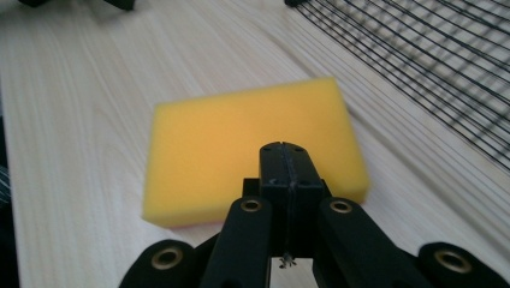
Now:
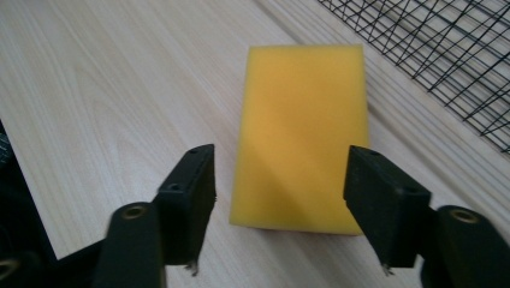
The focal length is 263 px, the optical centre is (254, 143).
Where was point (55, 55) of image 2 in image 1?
[77, 95]
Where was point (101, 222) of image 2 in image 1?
out of view
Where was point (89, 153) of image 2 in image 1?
[91, 202]
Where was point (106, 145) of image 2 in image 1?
[110, 195]
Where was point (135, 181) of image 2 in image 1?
[136, 242]
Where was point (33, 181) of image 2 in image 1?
[22, 231]
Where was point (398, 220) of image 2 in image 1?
on the gripper
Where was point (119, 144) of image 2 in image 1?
[125, 195]
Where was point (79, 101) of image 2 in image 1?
[91, 143]
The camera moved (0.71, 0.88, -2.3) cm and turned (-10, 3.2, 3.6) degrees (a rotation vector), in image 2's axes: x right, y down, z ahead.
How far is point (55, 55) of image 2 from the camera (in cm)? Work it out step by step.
Same point in image 1: (77, 95)
Lens distortion: small
With the camera's turn undone = (77, 95) rotated by (10, -3.2, -3.6) degrees = (41, 55)
Shift in x = 41 - 55 = -14 px
Pixels from centre = 41 - 254 = -213 px
Depth = (focal length * move right - pixels from centre * move ahead) / shift = (263 * 0.71 - (-213) * (-2.3)) / (-14) = (186.73 - 489.9) / (-14) = -303.17 / (-14) = 21.7 cm
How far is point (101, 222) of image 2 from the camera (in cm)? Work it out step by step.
Same point in image 1: out of view, so can't triangulate
Depth: about 16.9 cm
